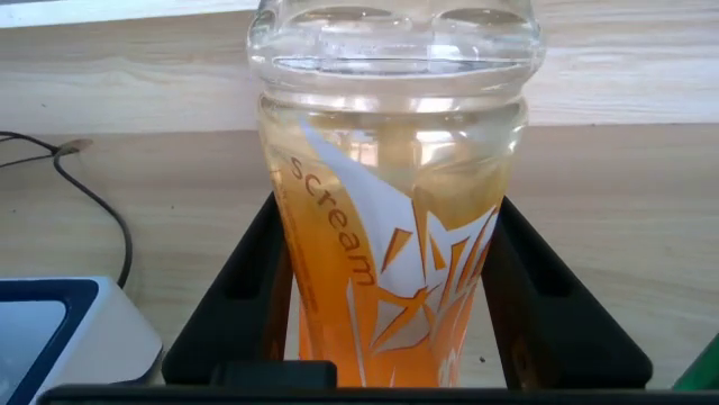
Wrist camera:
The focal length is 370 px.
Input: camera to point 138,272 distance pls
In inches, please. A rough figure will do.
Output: 11 inches
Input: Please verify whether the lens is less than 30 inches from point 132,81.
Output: yes
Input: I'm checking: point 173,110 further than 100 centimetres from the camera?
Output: no
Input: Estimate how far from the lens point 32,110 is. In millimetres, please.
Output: 493 millimetres
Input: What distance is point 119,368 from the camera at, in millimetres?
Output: 185 millimetres
